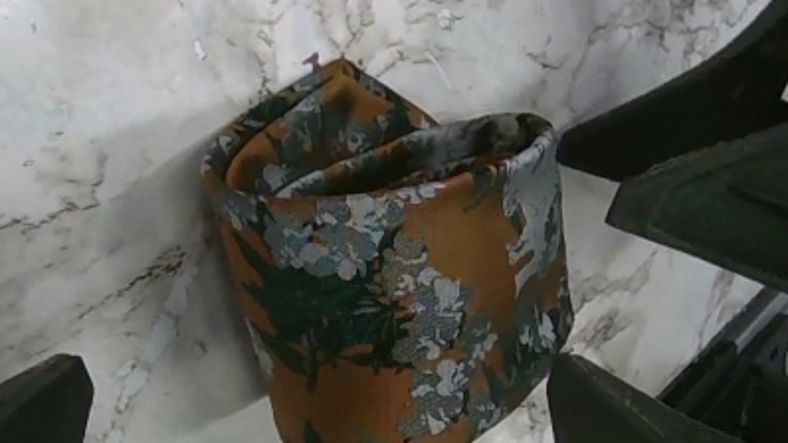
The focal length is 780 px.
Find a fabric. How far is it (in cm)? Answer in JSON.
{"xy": [393, 240], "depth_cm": 16.5}
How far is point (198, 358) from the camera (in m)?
0.203
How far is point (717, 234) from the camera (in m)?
0.237
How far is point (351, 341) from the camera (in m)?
0.171
